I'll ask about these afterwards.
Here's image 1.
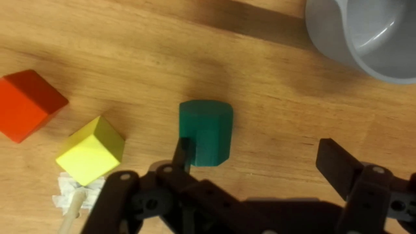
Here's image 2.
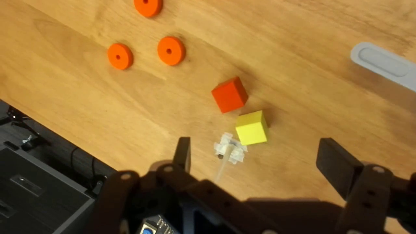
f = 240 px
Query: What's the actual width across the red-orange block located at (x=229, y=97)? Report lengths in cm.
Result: 4.0
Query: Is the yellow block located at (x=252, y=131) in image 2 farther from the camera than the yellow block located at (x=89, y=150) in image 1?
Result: Yep
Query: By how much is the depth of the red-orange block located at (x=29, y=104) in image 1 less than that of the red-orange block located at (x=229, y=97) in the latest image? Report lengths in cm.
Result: 14.3
